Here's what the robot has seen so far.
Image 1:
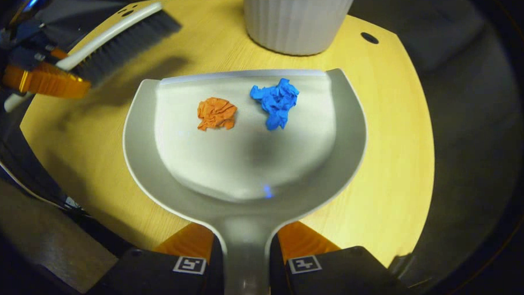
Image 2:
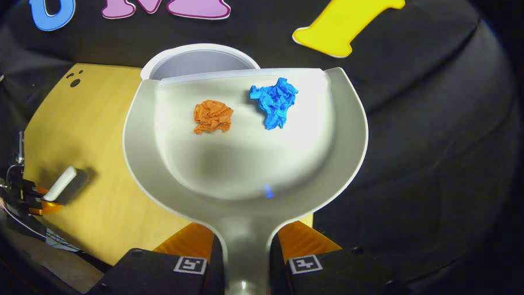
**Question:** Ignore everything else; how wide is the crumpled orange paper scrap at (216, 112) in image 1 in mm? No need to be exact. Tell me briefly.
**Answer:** Close to 40 millimetres.

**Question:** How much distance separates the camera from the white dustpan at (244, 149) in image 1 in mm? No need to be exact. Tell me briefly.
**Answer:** The depth is 171 millimetres.

